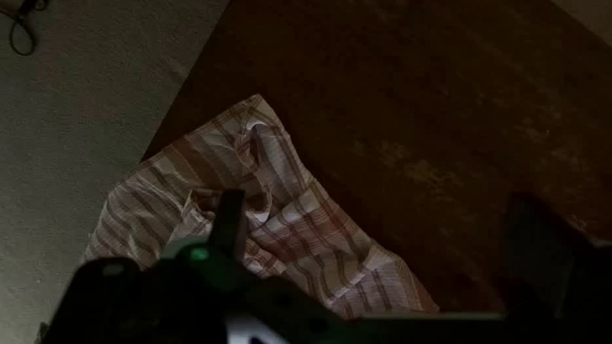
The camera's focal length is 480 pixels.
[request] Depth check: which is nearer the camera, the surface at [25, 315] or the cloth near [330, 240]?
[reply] the cloth near [330, 240]
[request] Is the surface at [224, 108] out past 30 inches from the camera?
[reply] no
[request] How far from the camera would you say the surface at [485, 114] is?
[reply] roughly 53.2 centimetres
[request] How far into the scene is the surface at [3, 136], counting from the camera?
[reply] roughly 167.6 centimetres
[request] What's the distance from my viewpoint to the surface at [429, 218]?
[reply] roughly 60.7 centimetres
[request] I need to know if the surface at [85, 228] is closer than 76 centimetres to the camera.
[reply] no
